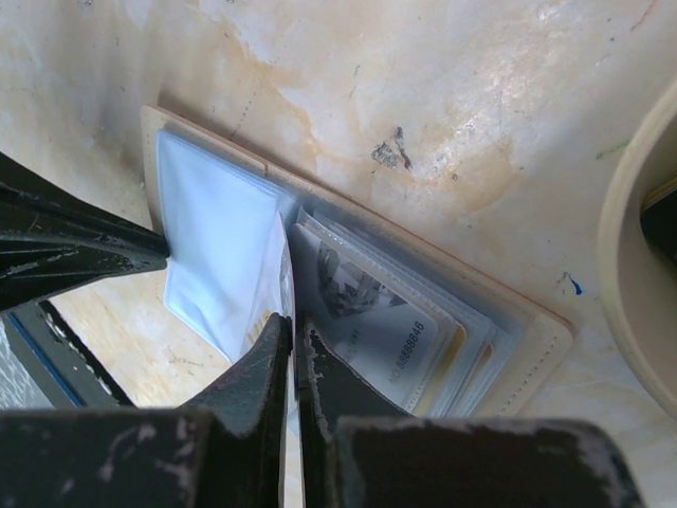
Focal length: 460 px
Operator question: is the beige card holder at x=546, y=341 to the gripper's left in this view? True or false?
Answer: false
